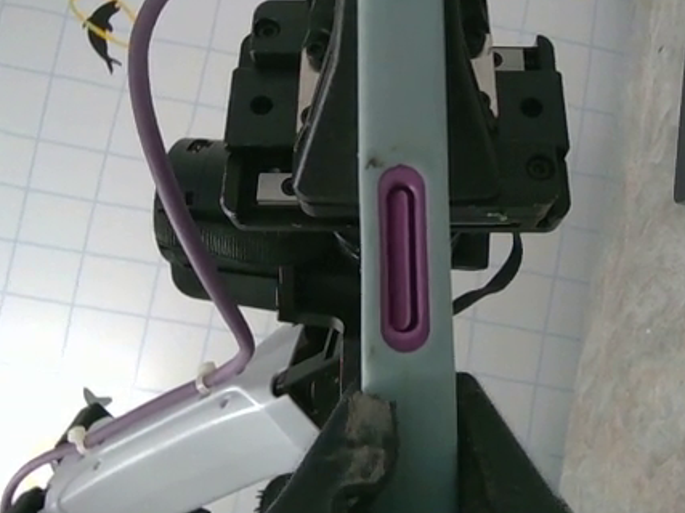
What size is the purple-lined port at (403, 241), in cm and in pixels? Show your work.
Actual size ≈ 2.2 cm
Endpoints: (401, 165), (406, 351)
Size in the image = √((406 - 401)² + (351 - 165)²) = 186 px
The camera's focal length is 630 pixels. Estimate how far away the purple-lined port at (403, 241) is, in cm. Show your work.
Depth = focal length × actual size / size in the image = 630 × 2.2 / 186 = 7.5 cm
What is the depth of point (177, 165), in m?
0.258
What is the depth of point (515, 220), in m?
0.178
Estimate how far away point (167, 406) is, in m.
0.333
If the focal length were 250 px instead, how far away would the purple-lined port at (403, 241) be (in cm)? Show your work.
Depth = focal length × actual size / size in the image = 250 × 2.2 / 186 = 3.0 cm
